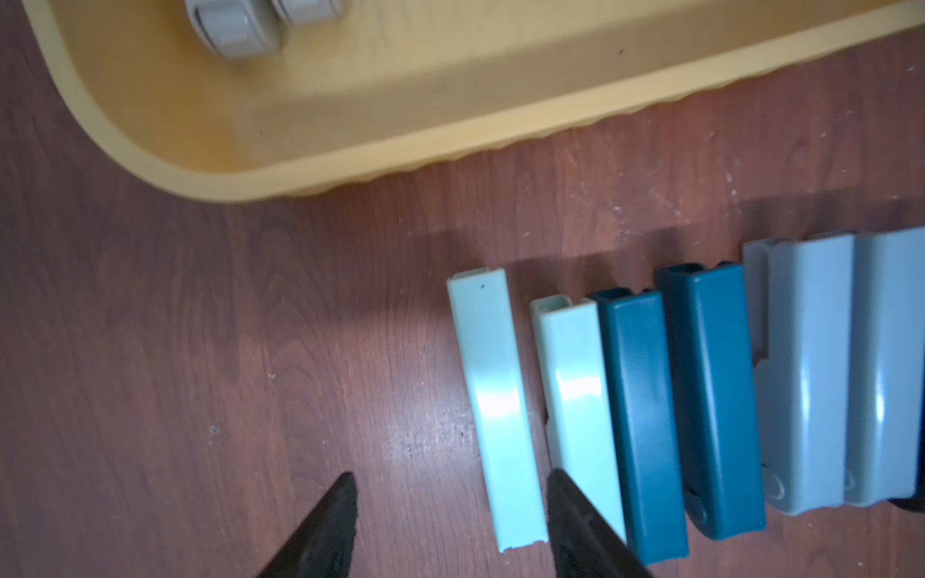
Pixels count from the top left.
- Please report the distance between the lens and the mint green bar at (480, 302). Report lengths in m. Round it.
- 0.15 meters
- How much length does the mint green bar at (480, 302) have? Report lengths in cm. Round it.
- 14 centimeters
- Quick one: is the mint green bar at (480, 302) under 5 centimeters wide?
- yes
